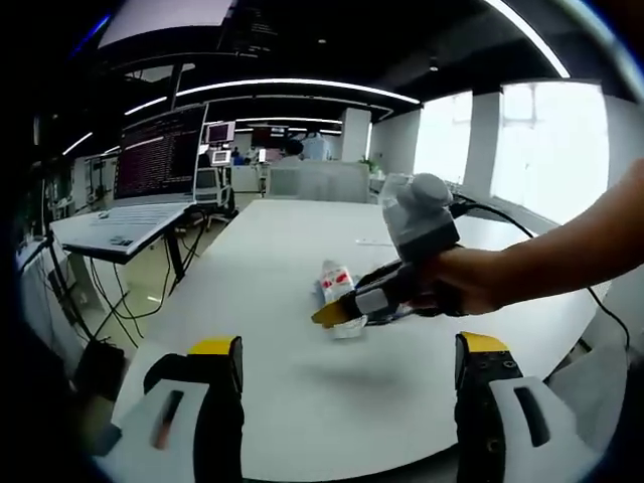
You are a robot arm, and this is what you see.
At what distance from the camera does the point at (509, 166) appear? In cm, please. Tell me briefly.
From where the picture was taken, the point at (509, 166) is about 204.5 centimeters away.

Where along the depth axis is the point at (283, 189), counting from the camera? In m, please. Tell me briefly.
In camera coordinates, the point at (283, 189) has a depth of 1.311 meters.

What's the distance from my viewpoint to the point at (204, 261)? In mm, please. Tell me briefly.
The distance from the camera to the point at (204, 261) is 458 millimeters.

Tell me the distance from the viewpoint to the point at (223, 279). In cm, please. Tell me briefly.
The estimated depth of the point at (223, 279) from the camera is 40.4 centimeters.

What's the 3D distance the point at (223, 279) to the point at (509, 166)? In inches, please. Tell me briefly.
distance from the point at (223, 279) to the point at (509, 166) is roughly 126.2 inches

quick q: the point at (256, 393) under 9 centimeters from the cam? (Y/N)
N

